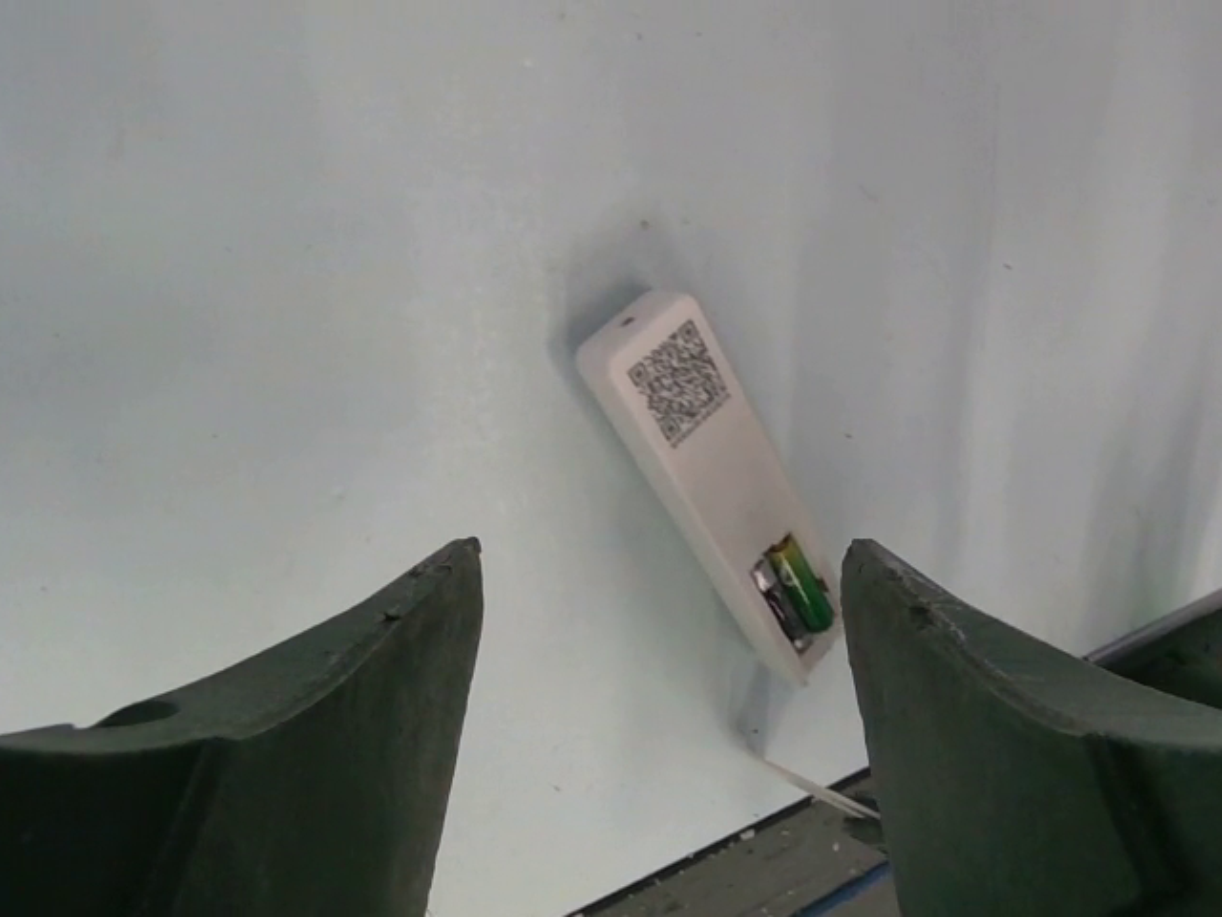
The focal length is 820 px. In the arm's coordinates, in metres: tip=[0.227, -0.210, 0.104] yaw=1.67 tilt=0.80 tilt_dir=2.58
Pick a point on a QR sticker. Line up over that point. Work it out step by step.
QR sticker: at (674, 377)
Going straight down, the gripper lands at: (479, 449)
Error right in the picture ≈ 0.051 m
Error up in the picture ≈ 0.019 m
Picture right, in the arm's axes = (cos(yaw), sin(yaw)) = (cos(1.67), sin(1.67)) = (-0.099, 0.995)
Picture up, in the arm's axes = (-sin(yaw), cos(yaw)) = (-0.995, -0.099)
Move = error right × picture right + error up × picture up = 0.051 × (-0.099, 0.995) + 0.019 × (-0.995, -0.099) = (-0.024, 0.049) m
Target = tip + move = (0.227, -0.210) + (-0.024, 0.049) = (0.203, -0.161) m
Length of the move = √((-0.024)² + 0.049²) = 0.055 m
Lined up to begin with (within 0.02 m)? 0.055 ≥ 0.02, so no
